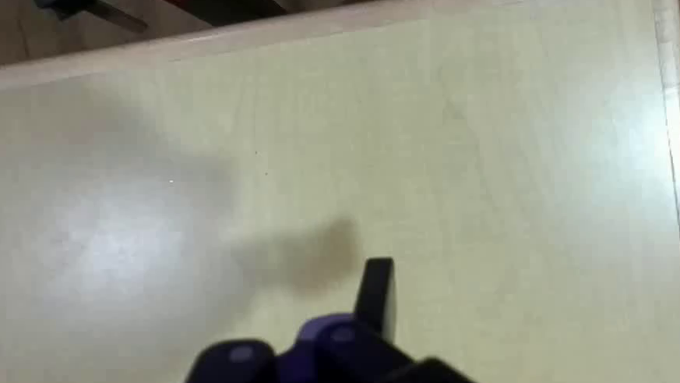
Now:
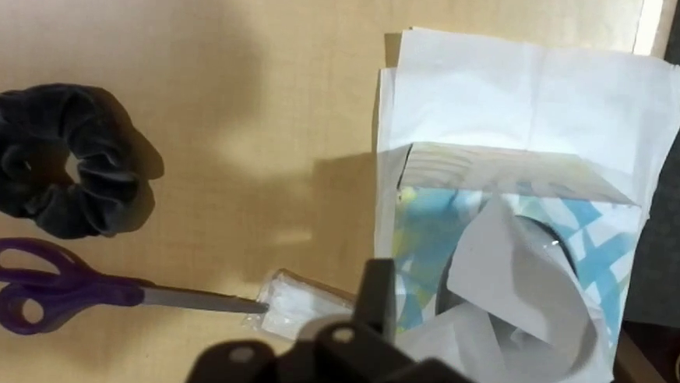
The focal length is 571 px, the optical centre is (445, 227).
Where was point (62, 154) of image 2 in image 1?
out of view
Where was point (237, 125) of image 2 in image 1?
out of view
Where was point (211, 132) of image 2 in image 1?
out of view
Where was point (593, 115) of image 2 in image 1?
out of view
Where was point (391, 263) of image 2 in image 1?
on the gripper
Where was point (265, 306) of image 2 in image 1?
out of view
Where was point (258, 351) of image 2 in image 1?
on the gripper
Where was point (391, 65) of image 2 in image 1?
out of view
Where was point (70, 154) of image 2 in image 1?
out of view
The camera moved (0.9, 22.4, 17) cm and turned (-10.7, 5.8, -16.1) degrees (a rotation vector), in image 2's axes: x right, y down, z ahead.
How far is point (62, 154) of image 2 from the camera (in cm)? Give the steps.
Match in image 1: out of view, so can't triangulate
Depth ≈ 37.5 cm
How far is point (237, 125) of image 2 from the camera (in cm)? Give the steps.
Match in image 1: out of view, so can't triangulate
Depth ≈ 37.3 cm
